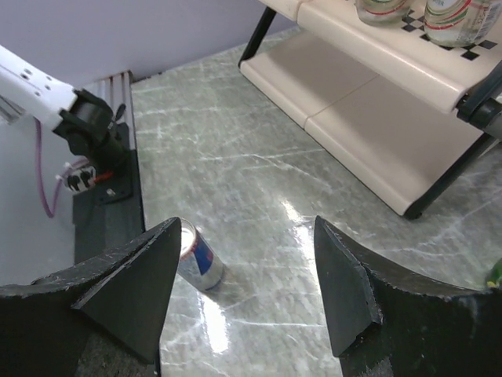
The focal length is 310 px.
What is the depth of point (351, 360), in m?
0.090
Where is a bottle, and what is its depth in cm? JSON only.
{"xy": [373, 16], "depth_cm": 33.3}
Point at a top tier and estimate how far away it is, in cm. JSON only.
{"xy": [436, 74], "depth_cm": 28.5}
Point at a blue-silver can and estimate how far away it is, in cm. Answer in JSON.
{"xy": [201, 267], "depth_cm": 37.4}
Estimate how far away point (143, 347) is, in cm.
10.1
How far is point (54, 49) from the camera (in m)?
0.691
